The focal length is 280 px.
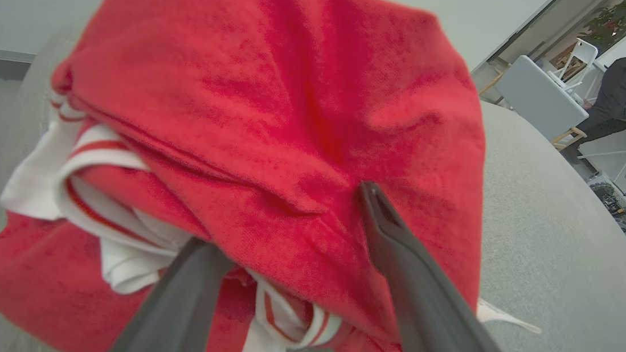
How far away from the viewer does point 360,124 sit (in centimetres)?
10.6

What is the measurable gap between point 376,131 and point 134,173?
8.1 cm

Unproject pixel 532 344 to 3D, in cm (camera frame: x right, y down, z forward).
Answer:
(16.4, 12.6, 21.9)

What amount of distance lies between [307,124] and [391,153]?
0.034 metres

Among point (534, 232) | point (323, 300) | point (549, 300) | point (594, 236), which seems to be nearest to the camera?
point (323, 300)

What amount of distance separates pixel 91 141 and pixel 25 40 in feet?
1.886

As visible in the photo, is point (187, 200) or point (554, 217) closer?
point (187, 200)

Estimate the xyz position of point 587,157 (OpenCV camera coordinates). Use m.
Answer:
(2.827, -0.191, 2.977)

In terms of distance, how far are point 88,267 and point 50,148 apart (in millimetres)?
46

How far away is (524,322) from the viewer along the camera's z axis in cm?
21.4

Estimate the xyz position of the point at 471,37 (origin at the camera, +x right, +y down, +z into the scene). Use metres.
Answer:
(0.478, -0.416, 0.852)

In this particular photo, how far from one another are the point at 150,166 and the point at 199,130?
16mm

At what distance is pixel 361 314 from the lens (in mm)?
100

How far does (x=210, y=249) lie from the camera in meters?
0.077

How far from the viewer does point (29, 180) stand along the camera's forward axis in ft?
0.306

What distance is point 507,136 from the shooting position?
21.19 inches

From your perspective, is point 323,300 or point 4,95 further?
point 4,95

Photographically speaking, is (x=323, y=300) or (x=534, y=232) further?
(x=534, y=232)

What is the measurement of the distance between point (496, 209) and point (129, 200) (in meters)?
0.340

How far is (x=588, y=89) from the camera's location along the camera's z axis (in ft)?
7.788

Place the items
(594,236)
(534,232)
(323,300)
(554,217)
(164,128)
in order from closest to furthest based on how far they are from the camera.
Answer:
(164,128) → (323,300) → (534,232) → (554,217) → (594,236)

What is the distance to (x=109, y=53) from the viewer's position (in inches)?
2.94

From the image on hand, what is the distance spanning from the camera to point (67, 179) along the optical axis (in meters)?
0.072
